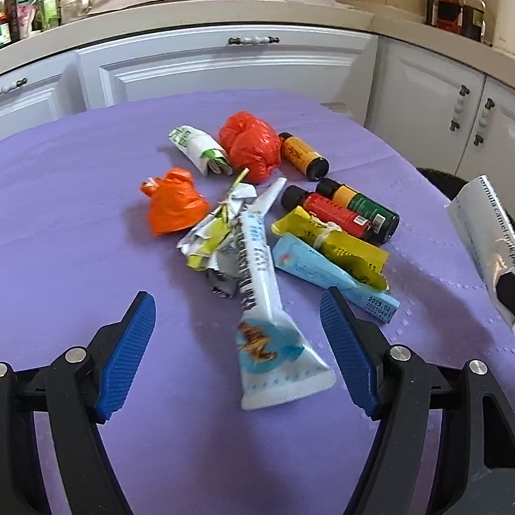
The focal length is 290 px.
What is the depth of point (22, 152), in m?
0.319
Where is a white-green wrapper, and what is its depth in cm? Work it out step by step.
Pixel: (199, 147)
Endpoints: (192, 161), (214, 140)
Size in pixels = sqrt((214 - 192)**2 + (161 - 140)**2) = 30 px
Real size ~ 2.8 cm
Distance from the camera = focal length * real size / size in pixels = 290 * 2.8 / 30 = 27.1 cm
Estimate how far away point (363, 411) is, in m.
0.109
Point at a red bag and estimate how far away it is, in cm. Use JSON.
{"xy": [250, 141], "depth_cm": 23.3}
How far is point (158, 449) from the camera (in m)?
0.098
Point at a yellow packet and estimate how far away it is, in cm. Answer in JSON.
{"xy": [358, 257], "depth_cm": 15.1}
